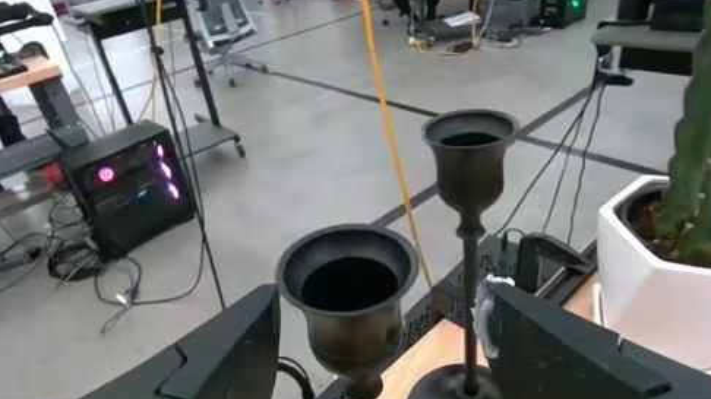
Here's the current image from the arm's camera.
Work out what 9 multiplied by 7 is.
9 multiplied by 7 is 63.

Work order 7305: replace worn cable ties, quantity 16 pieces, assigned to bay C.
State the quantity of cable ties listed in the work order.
The work order lists 16 pieces.

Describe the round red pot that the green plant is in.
The pot is white and angular, not round and red.

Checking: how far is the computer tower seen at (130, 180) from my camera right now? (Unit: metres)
2.17

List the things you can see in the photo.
There are two dark metal goblet-shaped holders, black gripper fingers, a plant in a white pot, a black computer tower with glowing lights, an office chair, and several cables.

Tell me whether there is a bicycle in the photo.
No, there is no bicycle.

